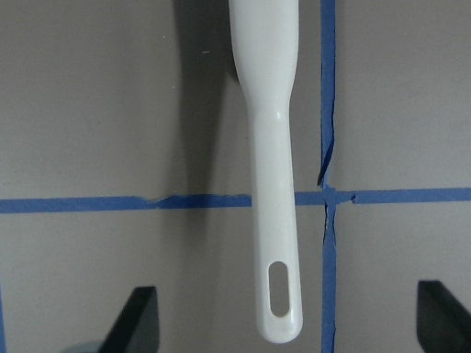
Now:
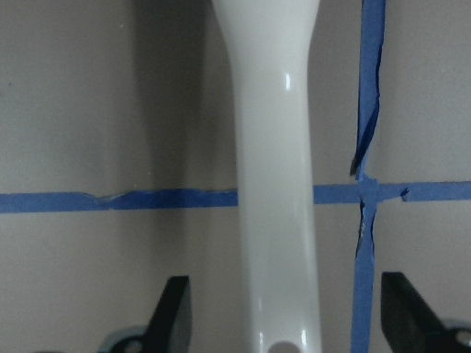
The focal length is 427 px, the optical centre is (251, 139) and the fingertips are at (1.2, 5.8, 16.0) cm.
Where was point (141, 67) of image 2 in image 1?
[184, 113]
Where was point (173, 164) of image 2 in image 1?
[201, 176]
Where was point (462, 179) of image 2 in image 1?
[390, 189]
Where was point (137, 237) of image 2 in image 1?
[174, 229]
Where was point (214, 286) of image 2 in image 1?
[226, 266]
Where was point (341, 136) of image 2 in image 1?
[310, 158]
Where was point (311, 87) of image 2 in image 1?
[291, 125]
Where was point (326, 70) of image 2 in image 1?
[300, 116]
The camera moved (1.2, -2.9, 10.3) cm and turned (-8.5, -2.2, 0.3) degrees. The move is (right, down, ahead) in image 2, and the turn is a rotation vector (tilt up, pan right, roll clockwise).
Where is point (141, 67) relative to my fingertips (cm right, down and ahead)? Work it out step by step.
Match in image 1: (184, 113)
Lens distortion: small
With the camera's turn undone = (184, 113) rotated by (8.5, 2.2, -0.3) degrees = (199, 49)
Shift in x = 199 - 141 = 58 px
Pixels from centre = 199 - 251 = -52 px
Depth = (focal length * move right - pixels from centre * move ahead) / shift = (427 * 1.2 - (-52) * 10.3) / 58 = (512.4 - (-535.6)) / 58 = 1048 / 58 = 18.1 cm
Right of the camera = (x - centre x) * depth / focal length = (141 - 251) * 18.1 / 427 = -4.7 cm
Down from the camera = (y - centre y) * depth / focal length = (67 - 139) * 18.1 / 427 = -3.1 cm
Offset = (right, down, depth) - fingertips = (-4.7, -3.1, 18.1) - (1.2, 5.8, 16.0) = (-5.9, -8.9, 2.1) cm
If I closed now, would that point be between the fingertips? no
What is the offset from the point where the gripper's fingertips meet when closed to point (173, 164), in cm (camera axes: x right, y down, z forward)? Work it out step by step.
Match in image 1: (201, 176)
Lens distortion: small
With the camera's turn undone = (201, 176) rotated by (8.5, 2.2, -0.3) degrees = (218, 113)
Shift in y = 113 - 164 = -51 px
Pixels from centre = 113 - 139 = -26 px
Depth = (focal length * move down - pixels from centre * move ahead) / shift = (427 * (-2.9) - (-26) * 10.3) / (-51) = (-1238.3 - (-267.8)) / (-51) = -970.5 / (-51) = 19.0 cm
Right of the camera = (x - centre x) * depth / focal length = (173 - 251) * 19.0 / 427 = -3.5 cm
Down from the camera = (y - centre y) * depth / focal length = (164 - 139) * 19.0 / 427 = 1.1 cm
Offset = (right, down, depth) - fingertips = (-3.5, 1.1, 19.0) - (1.2, 5.8, 16.0) = (-4.7, -4.7, 3.0) cm
If I closed now, would that point be between the fingertips? no
